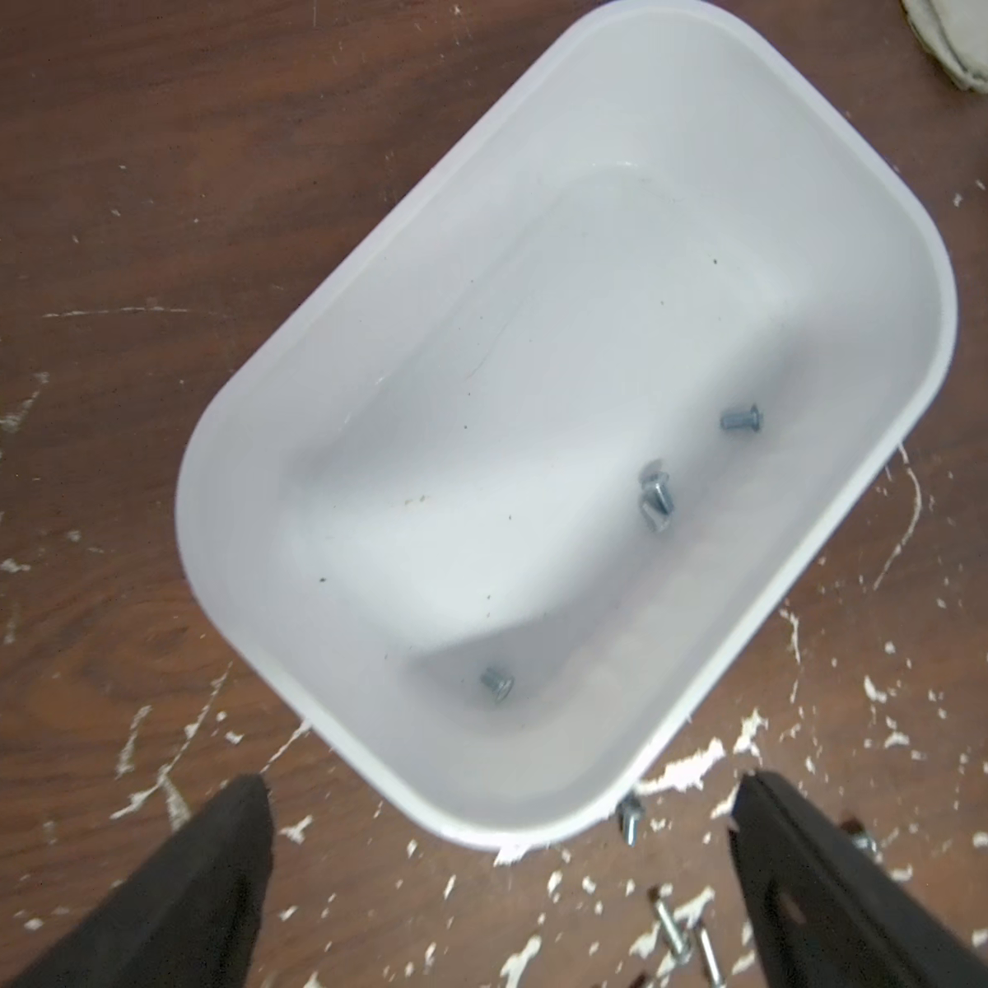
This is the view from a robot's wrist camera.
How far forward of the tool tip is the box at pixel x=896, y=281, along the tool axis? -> 14.0 centimeters
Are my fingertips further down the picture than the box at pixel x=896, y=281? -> Yes
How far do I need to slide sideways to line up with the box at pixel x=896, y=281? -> Right 13.9 centimeters
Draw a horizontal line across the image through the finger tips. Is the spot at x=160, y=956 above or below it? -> Below
